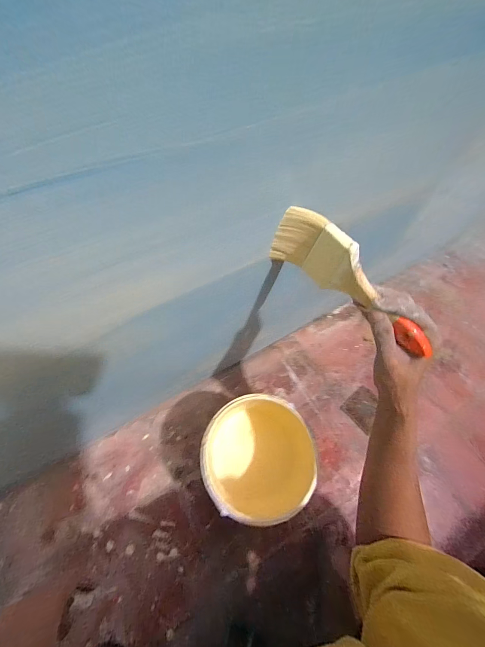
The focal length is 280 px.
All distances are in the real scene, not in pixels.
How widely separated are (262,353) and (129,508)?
428 mm

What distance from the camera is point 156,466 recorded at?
58.6cm

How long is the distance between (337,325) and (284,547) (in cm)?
49.4

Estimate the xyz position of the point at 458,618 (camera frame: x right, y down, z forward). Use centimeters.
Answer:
(16.2, 22.1, 20.7)

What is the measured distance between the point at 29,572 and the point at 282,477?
0.492 m

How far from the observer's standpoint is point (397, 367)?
0.962ft

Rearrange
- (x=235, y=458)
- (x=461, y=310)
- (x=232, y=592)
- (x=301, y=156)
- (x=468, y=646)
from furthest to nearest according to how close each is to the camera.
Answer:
(x=461, y=310)
(x=235, y=458)
(x=232, y=592)
(x=301, y=156)
(x=468, y=646)

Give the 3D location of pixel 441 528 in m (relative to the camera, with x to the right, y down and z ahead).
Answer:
(0.395, 0.407, 0.549)

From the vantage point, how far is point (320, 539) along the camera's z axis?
539mm

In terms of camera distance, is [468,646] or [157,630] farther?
[157,630]

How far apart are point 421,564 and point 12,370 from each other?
1.430ft

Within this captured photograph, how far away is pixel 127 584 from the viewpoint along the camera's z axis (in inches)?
20.10

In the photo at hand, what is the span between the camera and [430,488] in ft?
1.907

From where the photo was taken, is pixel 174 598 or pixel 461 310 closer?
pixel 174 598

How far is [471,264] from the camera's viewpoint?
2.621ft

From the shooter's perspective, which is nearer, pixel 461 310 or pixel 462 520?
pixel 462 520

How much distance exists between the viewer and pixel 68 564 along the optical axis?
1.685 ft

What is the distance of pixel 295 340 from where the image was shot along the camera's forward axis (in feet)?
2.264

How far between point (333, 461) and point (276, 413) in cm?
16.6

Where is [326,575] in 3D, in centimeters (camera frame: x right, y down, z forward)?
(15.6, 46.7, 51.2)

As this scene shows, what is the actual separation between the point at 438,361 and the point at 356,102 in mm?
591

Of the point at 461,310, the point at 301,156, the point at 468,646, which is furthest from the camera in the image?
the point at 461,310

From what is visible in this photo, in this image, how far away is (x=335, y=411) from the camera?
2.104 feet
